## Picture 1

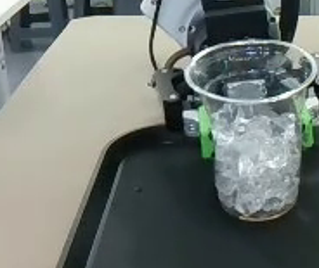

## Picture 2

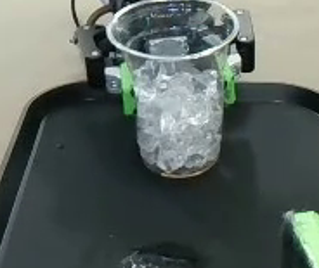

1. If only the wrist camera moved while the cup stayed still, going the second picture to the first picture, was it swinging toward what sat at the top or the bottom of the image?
the top
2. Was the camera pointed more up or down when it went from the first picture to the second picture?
down
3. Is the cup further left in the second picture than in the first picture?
yes
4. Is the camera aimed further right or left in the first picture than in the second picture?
left
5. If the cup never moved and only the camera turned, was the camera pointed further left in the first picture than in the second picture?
yes
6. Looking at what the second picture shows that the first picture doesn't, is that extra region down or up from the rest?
down
